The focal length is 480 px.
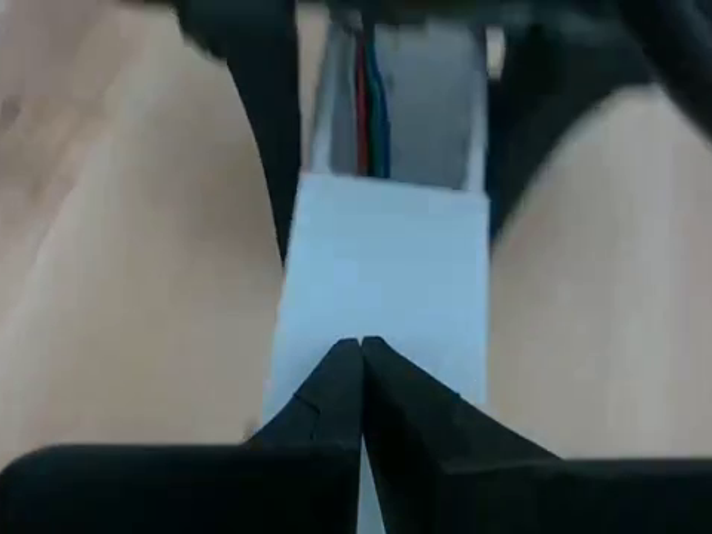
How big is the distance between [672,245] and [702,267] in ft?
0.04

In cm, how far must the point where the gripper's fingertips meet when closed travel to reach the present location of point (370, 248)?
2.5

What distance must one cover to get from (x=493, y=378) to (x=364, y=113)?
91 millimetres

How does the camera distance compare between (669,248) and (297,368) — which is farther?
(669,248)

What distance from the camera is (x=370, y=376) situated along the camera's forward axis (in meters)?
0.09

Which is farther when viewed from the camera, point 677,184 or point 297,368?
point 677,184

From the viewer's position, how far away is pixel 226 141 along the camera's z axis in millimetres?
174

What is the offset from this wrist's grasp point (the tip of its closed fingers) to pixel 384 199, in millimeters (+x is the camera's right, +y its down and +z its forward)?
(7, -36, 16)

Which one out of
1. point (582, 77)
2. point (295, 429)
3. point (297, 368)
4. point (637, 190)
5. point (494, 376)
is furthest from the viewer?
point (637, 190)

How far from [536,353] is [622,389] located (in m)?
0.03

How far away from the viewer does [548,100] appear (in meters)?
0.14

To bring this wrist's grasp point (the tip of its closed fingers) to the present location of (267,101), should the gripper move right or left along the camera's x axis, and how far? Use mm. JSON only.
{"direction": "left", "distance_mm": 23}

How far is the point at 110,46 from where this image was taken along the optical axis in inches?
7.19

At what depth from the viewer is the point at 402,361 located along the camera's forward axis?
91mm

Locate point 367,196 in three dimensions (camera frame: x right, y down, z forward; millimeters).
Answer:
(3, -18, 125)

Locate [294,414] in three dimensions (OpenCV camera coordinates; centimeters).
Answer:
(-0.9, 2.1, 6.7)

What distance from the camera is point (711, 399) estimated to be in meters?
0.16

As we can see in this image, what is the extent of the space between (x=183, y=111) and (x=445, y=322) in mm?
129

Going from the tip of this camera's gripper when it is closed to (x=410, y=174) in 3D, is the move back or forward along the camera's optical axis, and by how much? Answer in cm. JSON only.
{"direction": "forward", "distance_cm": 2.4}

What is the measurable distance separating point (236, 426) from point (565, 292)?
0.12m

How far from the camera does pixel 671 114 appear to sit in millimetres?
200

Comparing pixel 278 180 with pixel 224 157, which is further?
pixel 224 157

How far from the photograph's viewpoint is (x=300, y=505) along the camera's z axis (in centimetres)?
3.6

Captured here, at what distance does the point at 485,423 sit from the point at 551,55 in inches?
4.23

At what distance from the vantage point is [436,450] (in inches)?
2.41

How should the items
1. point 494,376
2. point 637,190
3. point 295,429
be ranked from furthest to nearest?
point 637,190 → point 494,376 → point 295,429

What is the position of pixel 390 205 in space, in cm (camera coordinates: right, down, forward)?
(0.9, -1.6, 12.5)
